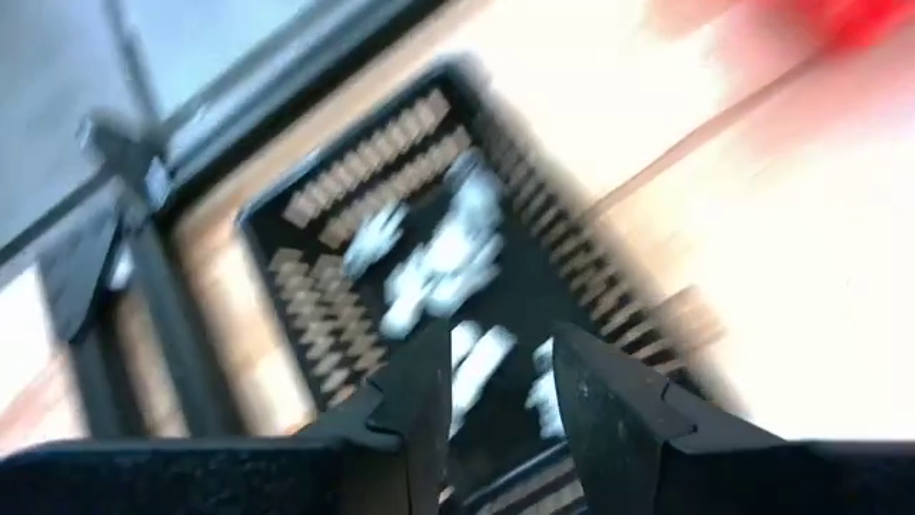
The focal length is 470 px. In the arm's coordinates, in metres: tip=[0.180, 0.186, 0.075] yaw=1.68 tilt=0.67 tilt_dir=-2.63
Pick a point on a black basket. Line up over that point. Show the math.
Black basket: pixel (428, 272)
Going straight down, the gripper lands at: (549, 360)
Gap right in the picture ≈ -0.048 m
Gap up in the picture ≈ 0.037 m
Picture right, in the arm's axes = (cos(yaw), sin(yaw)) = (cos(1.68), sin(1.68)) = (-0.109, 0.994)
Picture up, in the arm's axes = (-sin(yaw), cos(yaw)) = (-0.994, -0.109)
Move = gap right · picture right + gap up · picture up = -0.048 · (-0.109, 0.994) + 0.037 · (-0.994, -0.109) = (-0.032, -0.052) m
Target = tip + move = (0.180, 0.186) + (-0.032, -0.052) = (0.148, 0.134) m
Length of the move = √((-0.032)² + (-0.052)²) = 0.061 m
Lined up before moving (within 0.02 m)? 0.061 ≥ 0.02, so no
